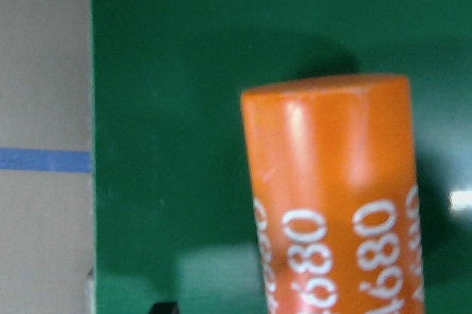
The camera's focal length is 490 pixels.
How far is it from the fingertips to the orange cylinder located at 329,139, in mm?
71 millimetres.
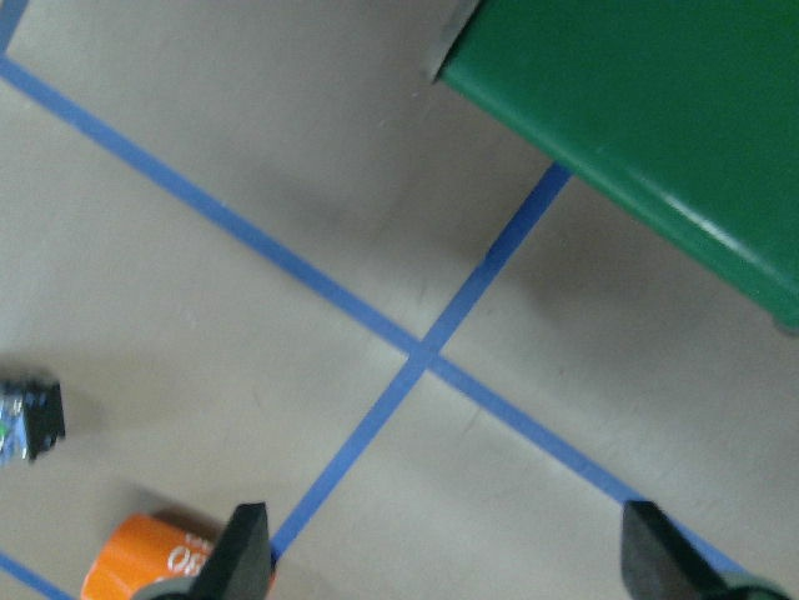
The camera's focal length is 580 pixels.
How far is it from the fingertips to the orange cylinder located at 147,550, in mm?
184 millimetres.
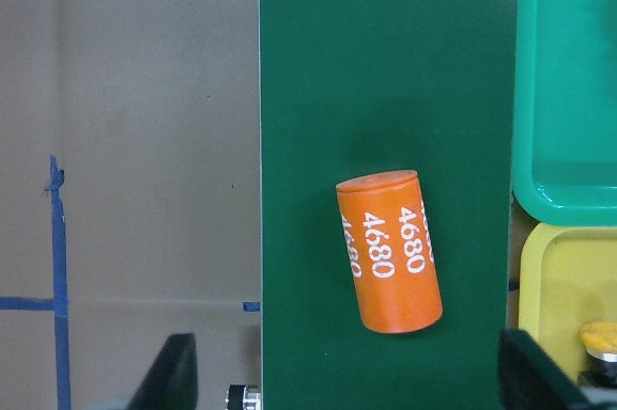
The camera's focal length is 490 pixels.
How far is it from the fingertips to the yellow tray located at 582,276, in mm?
281 millimetres.
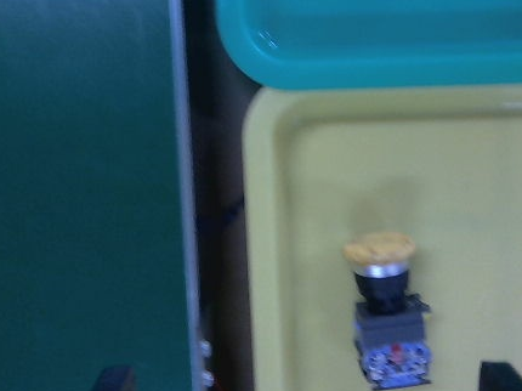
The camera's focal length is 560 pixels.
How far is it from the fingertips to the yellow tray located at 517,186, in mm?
204 millimetres.
